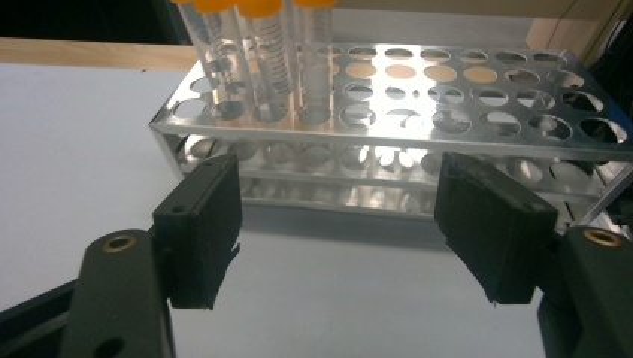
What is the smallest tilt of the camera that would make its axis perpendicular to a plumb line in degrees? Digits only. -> 48
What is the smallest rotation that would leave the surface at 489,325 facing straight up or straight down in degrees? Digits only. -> 0
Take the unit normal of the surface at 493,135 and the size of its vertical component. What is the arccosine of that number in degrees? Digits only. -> 2
